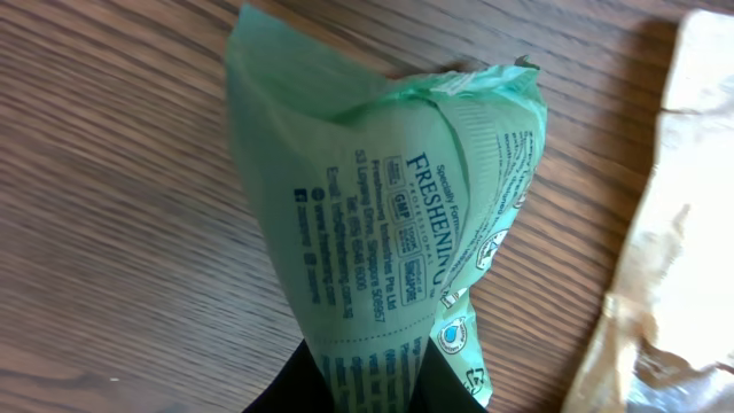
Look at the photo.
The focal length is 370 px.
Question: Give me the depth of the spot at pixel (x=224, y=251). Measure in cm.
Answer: 13.6 cm, roughly.

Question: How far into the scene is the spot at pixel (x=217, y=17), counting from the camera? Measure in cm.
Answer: Looks like 11.2 cm.

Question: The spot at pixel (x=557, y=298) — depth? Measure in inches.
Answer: About 5.7 in.

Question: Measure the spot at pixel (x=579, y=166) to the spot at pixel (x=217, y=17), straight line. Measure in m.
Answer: Roughly 0.127 m.

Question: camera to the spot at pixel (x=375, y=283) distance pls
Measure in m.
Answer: It's about 0.067 m away.

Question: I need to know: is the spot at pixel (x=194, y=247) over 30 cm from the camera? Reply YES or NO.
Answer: NO

